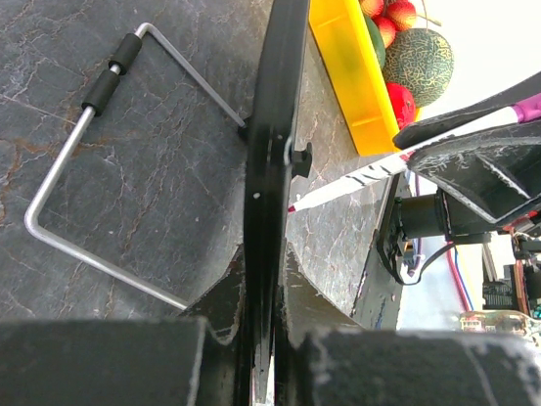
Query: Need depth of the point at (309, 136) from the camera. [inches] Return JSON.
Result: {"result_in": 15.9}
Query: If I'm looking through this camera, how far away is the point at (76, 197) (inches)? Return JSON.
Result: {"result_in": 7.3}
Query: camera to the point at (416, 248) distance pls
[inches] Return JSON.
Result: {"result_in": 25.3}
